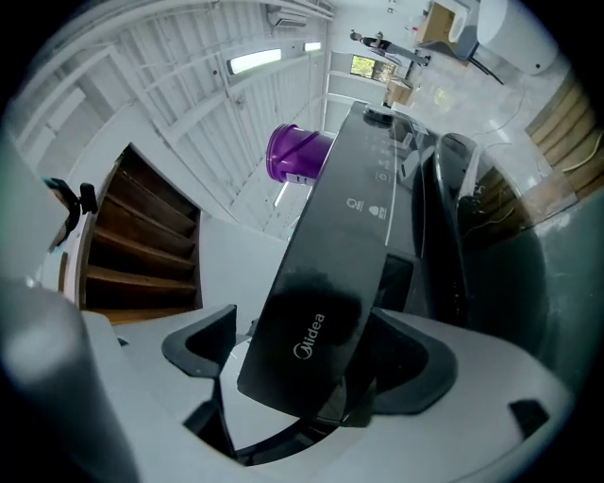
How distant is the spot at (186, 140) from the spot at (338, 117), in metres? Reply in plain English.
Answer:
About 4.71 m.
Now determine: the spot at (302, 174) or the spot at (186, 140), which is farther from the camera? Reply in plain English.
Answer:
My answer is the spot at (186, 140).
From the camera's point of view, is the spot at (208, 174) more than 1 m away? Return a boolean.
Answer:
true
